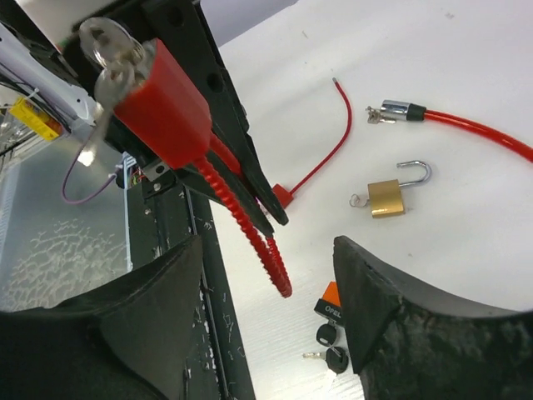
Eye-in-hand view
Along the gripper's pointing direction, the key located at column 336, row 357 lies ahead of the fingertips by 2 centimetres.
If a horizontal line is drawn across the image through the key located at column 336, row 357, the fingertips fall above it.
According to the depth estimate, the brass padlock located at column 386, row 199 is 42 centimetres from the camera.
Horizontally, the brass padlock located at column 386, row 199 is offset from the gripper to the right.
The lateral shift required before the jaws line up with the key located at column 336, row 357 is 7 centimetres to the right.
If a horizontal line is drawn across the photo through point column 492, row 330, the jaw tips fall above it.
